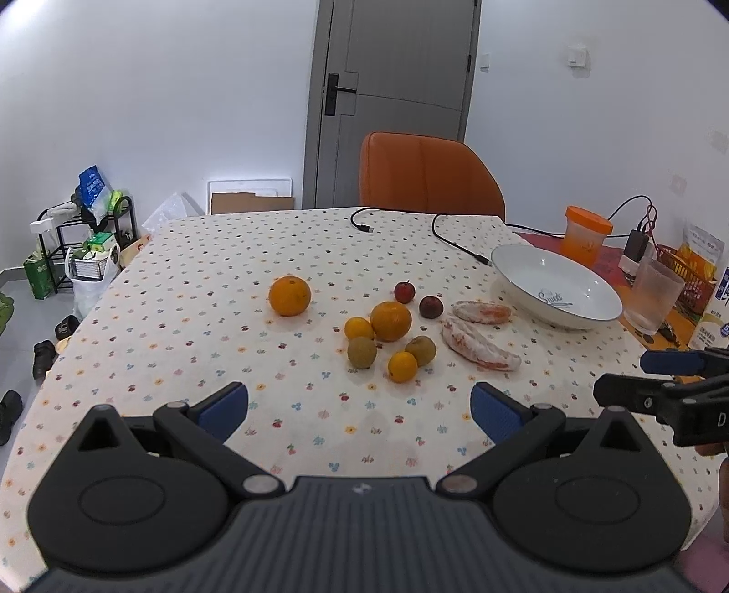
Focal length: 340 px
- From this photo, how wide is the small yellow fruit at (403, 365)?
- 2.5 centimetres.
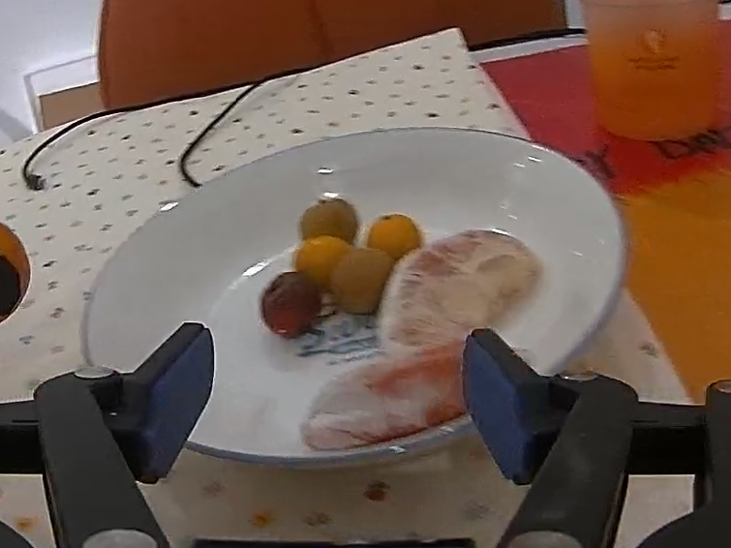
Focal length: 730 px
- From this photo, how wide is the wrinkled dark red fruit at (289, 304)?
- 2.4 centimetres.
